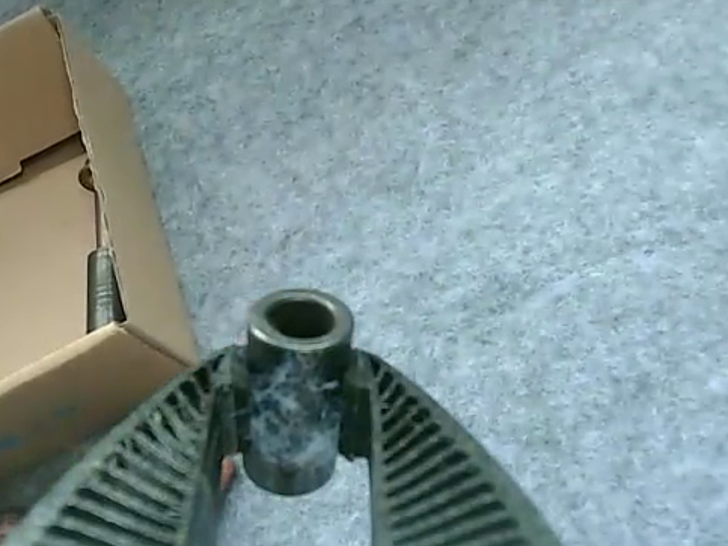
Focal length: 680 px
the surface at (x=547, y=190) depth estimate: 23 centimetres
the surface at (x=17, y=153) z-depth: 29 centimetres
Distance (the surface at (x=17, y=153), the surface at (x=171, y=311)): 12 centimetres
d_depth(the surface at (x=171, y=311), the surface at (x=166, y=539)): 15 centimetres
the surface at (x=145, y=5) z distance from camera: 33 centimetres
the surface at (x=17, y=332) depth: 26 centimetres
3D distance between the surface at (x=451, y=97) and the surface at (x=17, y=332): 19 centimetres
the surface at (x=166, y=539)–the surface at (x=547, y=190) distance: 18 centimetres
